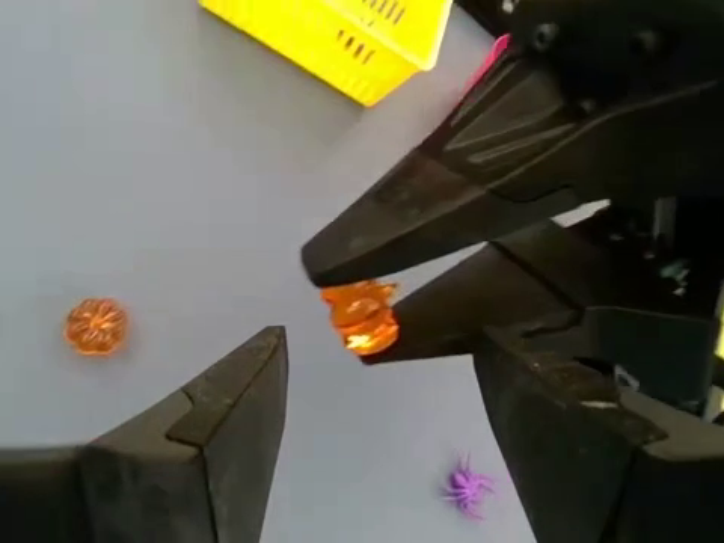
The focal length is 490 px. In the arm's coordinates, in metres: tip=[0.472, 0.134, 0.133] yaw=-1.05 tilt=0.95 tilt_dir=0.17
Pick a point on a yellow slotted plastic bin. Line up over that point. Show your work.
Yellow slotted plastic bin: at (362, 42)
Going straight down, the gripper lands at: (383, 356)
Gap right in the image: about 0.036 m, ignoring height (the point only appears left of the landing spot because of the viewpoint)
Gap up in the image: about 0.213 m
Image right, in the arm's axes = (cos(yaw), sin(yaw)) = (cos(-1.05), sin(-1.05)) = (0.498, -0.867)
Image up, in the arm's axes = (-sin(yaw), cos(yaw)) = (0.867, 0.498)
Move = gap right * image right + gap up * image up = 0.036 * (0.498, -0.867) + 0.213 * (0.867, 0.498) = (0.203, 0.075) m
Goal = tip + move = (0.472, 0.134) + (0.203, 0.075) = (0.675, 0.209) m
Length of the move = sqrt(0.203^2 + 0.075^2) = 0.216 m
Already lined up (within 0.02 m)? 0.216 >= 0.02, so no
